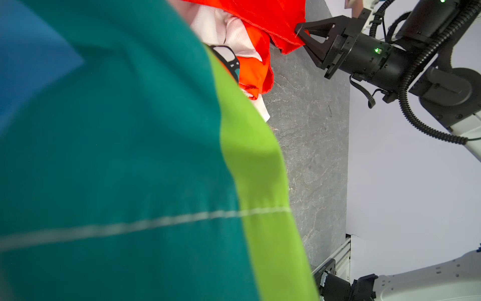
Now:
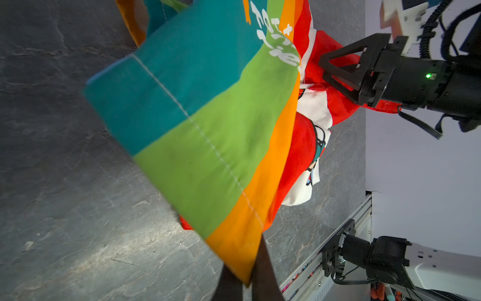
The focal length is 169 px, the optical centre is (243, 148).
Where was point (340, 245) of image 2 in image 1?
[322, 284]
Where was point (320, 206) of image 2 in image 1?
[306, 237]
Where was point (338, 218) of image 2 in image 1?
[321, 254]
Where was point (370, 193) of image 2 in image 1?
[350, 236]
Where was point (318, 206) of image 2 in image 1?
[304, 236]
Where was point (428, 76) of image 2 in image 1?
moved
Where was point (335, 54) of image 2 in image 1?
moved
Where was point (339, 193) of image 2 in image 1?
[323, 228]
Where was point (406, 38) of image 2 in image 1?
moved
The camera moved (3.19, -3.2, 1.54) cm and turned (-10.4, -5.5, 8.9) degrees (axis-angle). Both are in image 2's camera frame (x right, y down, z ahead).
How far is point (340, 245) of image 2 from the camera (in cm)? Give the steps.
Match in image 1: (322, 284)
Lens distortion: small, but non-square pixels can throw off triangulation
Depth by eye ≈ 44.6 cm
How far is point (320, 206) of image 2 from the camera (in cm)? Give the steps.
Match in image 1: (306, 237)
Lens distortion: small, but non-square pixels can throw off triangulation
Depth by eye ≈ 39.5 cm
